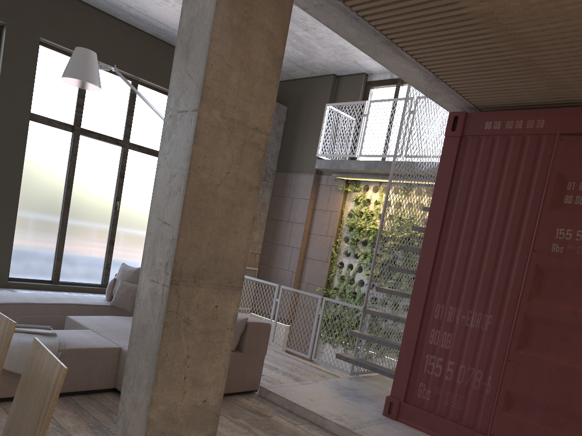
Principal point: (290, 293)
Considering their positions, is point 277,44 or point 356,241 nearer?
point 277,44

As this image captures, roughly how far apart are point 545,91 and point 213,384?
3512mm

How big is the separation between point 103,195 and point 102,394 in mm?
6281

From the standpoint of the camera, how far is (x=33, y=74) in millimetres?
8331

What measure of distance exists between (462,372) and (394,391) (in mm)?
754

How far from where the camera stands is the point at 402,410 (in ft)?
16.5

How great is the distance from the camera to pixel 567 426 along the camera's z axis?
4.00m

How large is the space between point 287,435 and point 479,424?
5.71 feet

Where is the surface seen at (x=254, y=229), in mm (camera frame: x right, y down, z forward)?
(-790, -1367, 10737)

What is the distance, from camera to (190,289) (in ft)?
9.31

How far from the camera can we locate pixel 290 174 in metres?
10.5

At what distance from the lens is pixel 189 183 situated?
270 centimetres

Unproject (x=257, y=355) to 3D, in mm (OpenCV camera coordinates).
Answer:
(-353, 660, 5291)

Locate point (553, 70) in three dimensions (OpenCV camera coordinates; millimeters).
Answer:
(1916, -1630, 3641)

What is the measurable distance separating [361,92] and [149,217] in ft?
25.4

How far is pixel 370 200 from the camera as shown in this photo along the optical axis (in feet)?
30.7

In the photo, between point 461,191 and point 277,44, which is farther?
point 461,191

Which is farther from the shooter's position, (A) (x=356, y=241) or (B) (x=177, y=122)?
(A) (x=356, y=241)

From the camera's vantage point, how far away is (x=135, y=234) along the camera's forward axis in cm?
1042

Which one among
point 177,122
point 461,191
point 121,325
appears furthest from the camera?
point 121,325

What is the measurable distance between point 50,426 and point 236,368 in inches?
73.7

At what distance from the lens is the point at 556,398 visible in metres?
4.05

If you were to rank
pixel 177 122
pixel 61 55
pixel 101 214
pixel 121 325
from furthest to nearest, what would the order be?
pixel 101 214, pixel 61 55, pixel 121 325, pixel 177 122
